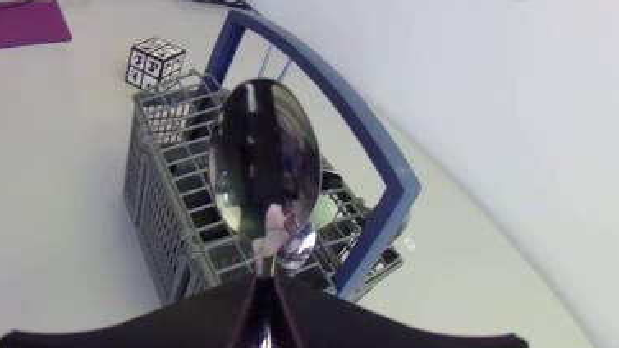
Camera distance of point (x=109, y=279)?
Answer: 27.8 cm.
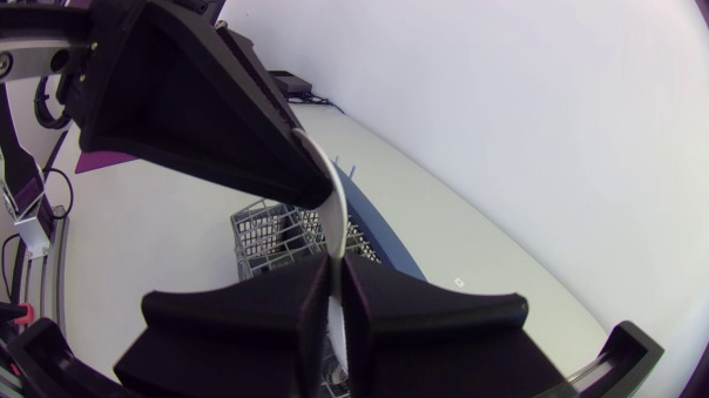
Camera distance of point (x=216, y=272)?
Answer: 33.6 cm.
